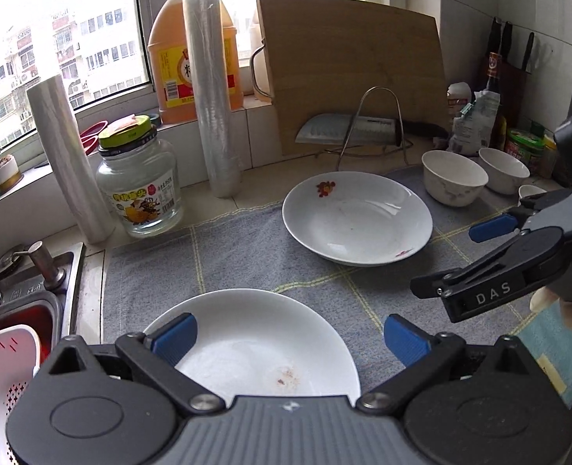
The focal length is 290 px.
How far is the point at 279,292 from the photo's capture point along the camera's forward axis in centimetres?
28.3

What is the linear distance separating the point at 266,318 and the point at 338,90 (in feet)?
1.121

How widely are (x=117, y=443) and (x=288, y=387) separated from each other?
19.1cm

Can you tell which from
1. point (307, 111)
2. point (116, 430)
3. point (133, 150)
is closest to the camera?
point (116, 430)

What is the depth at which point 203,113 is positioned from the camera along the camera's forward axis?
35.6cm

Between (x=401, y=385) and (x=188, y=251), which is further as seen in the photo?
(x=188, y=251)

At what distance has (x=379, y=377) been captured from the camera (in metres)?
0.214

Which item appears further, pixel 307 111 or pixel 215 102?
pixel 307 111

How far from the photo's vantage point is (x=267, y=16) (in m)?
0.329

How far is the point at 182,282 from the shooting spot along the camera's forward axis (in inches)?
12.08

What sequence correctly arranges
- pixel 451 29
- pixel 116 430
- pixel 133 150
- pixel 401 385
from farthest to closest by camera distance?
pixel 451 29 → pixel 133 150 → pixel 401 385 → pixel 116 430

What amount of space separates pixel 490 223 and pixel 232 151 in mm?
341

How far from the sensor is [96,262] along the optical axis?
0.342 meters

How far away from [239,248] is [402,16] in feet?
1.608

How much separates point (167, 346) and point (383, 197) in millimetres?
351

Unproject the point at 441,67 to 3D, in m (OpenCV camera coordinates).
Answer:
(0.302, -0.330, 0.445)

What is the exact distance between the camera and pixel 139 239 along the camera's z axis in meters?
0.371

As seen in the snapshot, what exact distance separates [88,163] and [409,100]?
0.521m

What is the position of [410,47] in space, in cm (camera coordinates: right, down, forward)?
(22.0, -33.7, 41.3)

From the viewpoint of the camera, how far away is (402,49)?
0.410m

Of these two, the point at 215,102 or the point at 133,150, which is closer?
the point at 133,150

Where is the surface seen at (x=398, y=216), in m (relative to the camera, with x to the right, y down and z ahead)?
(0.147, -0.022, 0.361)

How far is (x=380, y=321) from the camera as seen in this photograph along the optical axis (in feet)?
0.847
